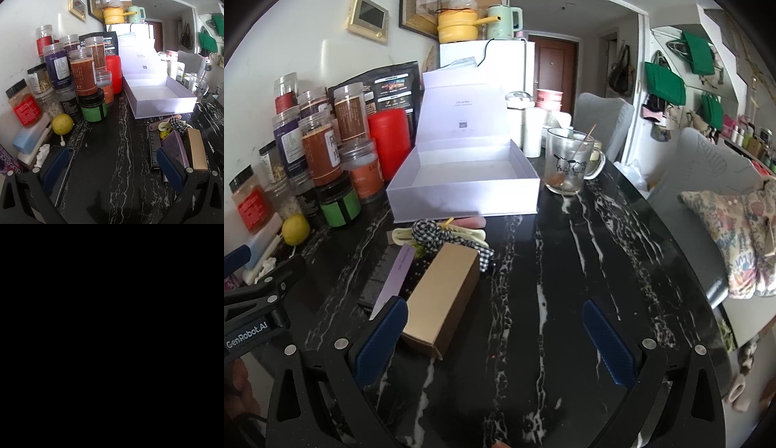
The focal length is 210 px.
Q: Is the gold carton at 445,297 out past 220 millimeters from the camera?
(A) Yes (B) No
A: B
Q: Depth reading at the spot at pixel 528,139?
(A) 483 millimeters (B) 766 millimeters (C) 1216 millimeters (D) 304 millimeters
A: A
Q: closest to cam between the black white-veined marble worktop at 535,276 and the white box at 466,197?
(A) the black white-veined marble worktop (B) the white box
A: A
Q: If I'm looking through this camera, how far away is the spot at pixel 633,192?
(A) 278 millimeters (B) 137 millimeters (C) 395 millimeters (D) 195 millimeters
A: C
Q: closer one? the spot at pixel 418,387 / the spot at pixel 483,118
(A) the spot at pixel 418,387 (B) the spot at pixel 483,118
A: A
